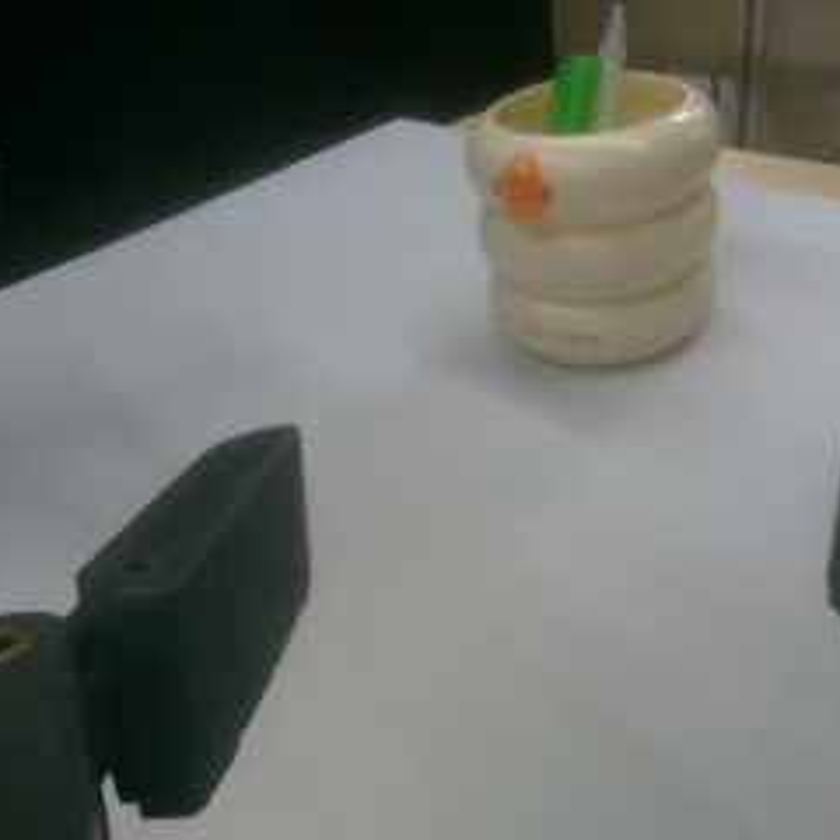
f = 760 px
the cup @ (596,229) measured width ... 9.4 cm.
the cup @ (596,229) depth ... 28.6 cm.
